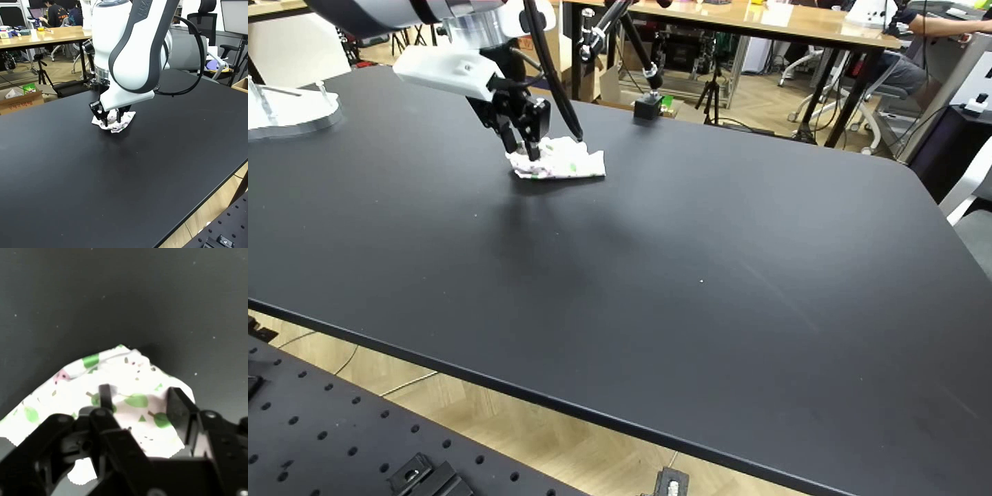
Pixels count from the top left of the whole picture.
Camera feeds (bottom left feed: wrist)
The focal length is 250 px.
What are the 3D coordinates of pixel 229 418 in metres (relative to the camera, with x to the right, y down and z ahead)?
(0.089, 0.040, 0.228)

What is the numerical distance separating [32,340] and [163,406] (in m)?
0.103

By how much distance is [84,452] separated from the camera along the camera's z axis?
11.9 cm

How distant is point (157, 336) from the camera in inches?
7.16

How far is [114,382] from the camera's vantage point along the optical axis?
16.8 centimetres

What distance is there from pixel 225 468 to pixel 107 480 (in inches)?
1.50

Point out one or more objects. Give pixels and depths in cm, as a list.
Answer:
- cloth [65,403]: 17.5 cm

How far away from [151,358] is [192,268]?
0.065 m

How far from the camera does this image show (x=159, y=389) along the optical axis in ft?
0.561

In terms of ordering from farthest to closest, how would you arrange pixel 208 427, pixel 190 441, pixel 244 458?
pixel 190 441
pixel 208 427
pixel 244 458

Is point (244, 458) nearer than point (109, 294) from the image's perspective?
Yes

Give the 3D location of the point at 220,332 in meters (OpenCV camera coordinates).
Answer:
(0.066, -0.027, 0.183)

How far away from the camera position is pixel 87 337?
179 millimetres

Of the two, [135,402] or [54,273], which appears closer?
[54,273]

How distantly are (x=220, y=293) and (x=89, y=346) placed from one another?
92 mm

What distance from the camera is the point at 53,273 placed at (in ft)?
0.504

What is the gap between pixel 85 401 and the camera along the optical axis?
0.172 metres

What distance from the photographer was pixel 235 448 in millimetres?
99
